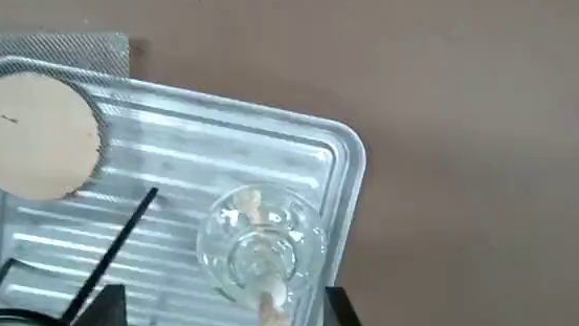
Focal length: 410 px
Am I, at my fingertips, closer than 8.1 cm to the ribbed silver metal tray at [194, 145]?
no

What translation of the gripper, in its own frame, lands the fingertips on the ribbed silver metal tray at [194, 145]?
left by 3.0 cm, up by 4.9 cm, forward by 12.6 cm

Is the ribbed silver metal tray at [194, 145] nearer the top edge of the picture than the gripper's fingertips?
yes

